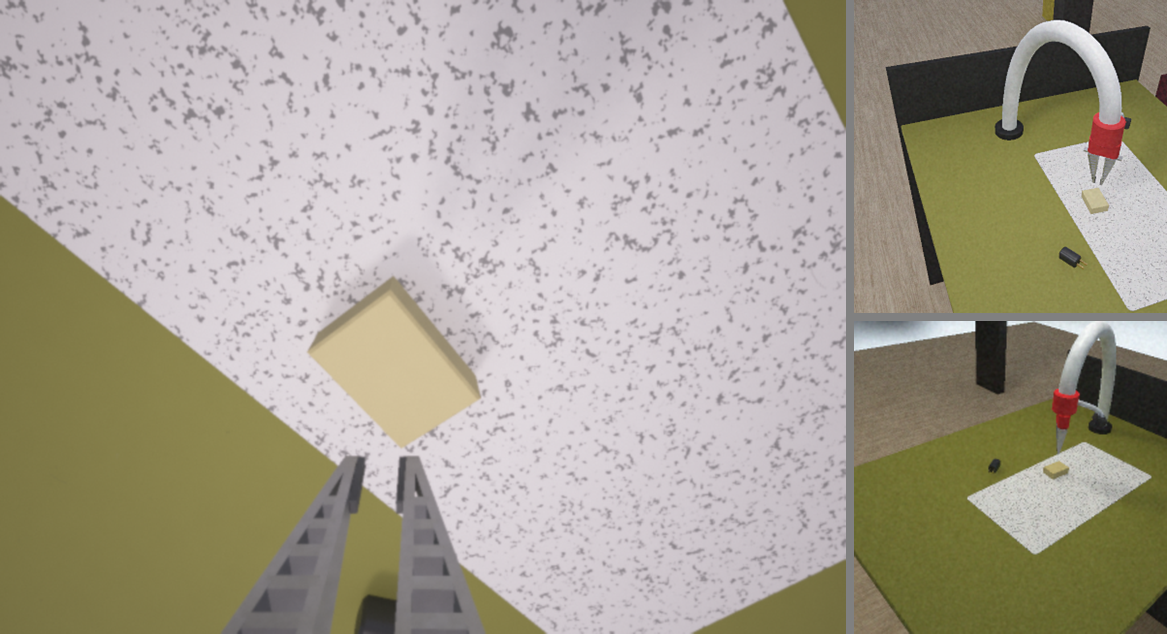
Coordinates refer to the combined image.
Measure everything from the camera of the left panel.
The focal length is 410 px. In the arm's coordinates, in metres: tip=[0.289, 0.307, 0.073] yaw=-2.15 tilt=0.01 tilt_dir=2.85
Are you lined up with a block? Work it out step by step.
Block: at (395, 364)
Spot straight below the gripper: (392, 382)
Offset right in the picture ≈ 0.002 m
Offset up in the picture ≈ 0.010 m
Picture right, in the arm's axes = (cos(yaw), sin(yaw)) = (cos(-2.15), sin(-2.15)) = (-0.547, -0.837)
Picture up, in the arm's axes = (-sin(yaw), cos(yaw)) = (0.837, -0.547)
Move = offset right · picture right + offset up · picture up = 0.002 · (-0.547, -0.837) + 0.010 · (0.837, -0.547) = (0.007, -0.007) m
Target = tip + move = (0.289, 0.307) + (0.007, -0.007) = (0.296, 0.300) m
Length of the move = √(0.007² + (-0.007)²) = 0.010 m
Lined up (within 0.02 m)? 0.010 < 0.02, so yes
